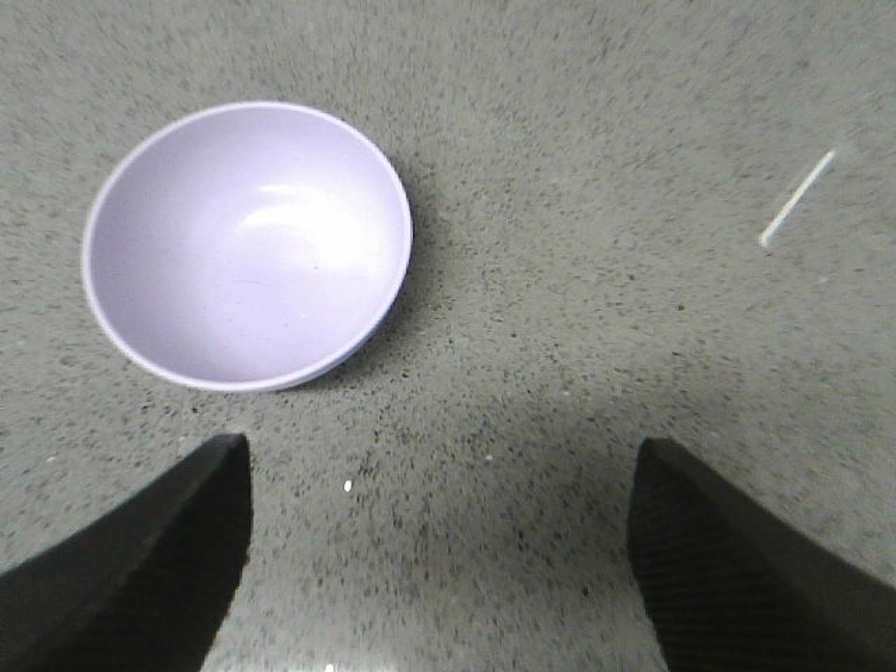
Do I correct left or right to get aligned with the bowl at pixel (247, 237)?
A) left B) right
A
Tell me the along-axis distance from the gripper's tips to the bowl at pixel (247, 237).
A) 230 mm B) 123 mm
A
